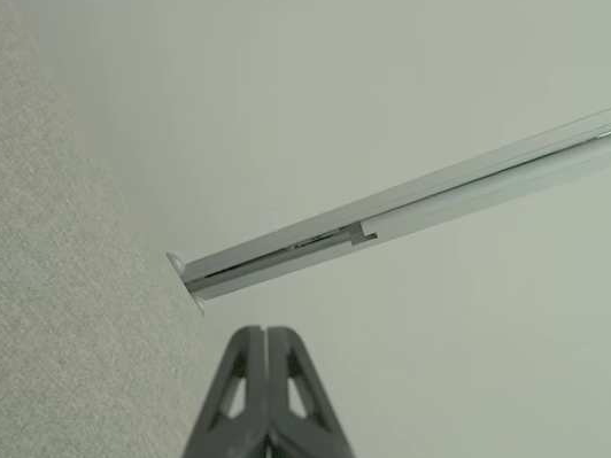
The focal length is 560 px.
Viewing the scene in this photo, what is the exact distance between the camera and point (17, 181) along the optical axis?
0.263 meters

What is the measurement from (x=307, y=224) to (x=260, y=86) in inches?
7.29

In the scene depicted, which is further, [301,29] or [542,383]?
[542,383]

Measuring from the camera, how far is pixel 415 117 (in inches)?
27.59

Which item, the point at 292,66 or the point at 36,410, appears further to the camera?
the point at 292,66

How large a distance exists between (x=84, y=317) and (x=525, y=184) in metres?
0.613

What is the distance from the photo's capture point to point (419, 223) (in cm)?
75.6

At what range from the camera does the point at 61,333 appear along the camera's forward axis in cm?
24.3

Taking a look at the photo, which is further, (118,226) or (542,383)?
(542,383)

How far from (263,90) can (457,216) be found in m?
0.295

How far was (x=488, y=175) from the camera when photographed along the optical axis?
737 mm

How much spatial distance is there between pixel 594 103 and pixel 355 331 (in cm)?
41.8

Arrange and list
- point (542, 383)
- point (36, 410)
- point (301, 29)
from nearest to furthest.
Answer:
point (36, 410)
point (301, 29)
point (542, 383)

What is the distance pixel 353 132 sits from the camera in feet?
2.316

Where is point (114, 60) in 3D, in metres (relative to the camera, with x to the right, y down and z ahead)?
(-0.220, -0.192, 0.663)

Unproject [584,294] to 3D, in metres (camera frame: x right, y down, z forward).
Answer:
(0.391, 0.094, 0.803)

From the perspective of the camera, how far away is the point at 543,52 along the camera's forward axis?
0.673 meters

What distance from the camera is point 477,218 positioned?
75.5 centimetres

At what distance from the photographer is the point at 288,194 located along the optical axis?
73.7 cm

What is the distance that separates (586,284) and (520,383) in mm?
187

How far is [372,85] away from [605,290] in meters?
0.441

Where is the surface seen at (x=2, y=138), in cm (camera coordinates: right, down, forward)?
(-14.3, -4.3, 26.6)

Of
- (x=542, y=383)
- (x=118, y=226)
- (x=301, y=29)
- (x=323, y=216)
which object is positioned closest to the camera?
(x=118, y=226)
